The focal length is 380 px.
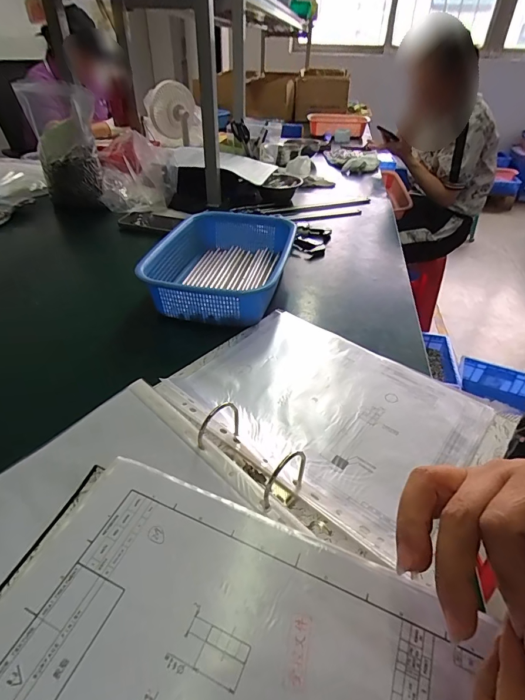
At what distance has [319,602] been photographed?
23.3cm

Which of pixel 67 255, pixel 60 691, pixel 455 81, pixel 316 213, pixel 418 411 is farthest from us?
pixel 455 81

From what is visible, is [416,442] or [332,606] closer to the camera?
[332,606]

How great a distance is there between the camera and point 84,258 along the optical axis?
32.57 inches

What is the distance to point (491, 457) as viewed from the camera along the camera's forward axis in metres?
0.39

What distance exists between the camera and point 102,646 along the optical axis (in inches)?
8.41

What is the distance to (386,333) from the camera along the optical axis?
1.822ft

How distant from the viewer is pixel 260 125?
1068 mm

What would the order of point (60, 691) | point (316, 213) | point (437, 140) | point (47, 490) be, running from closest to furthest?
point (60, 691) < point (47, 490) < point (316, 213) < point (437, 140)

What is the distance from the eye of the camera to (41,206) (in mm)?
882

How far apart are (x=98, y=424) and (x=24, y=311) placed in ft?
2.01

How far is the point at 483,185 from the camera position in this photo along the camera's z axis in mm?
1335

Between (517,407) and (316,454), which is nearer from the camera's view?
(316,454)

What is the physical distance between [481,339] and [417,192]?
749mm

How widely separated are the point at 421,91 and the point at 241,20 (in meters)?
0.60

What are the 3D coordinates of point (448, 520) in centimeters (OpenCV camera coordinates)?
(8.7, 8.0, 18.0)

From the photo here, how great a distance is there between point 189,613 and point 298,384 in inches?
10.76

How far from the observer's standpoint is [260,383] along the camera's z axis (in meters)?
0.46

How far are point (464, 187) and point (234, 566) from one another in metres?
1.46

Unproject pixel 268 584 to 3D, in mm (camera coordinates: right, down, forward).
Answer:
(4, 147, 240)

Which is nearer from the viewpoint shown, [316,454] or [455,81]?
[316,454]

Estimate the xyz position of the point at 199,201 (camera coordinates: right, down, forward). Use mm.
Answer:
(-156, -372, 952)

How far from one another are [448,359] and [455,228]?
0.48 meters
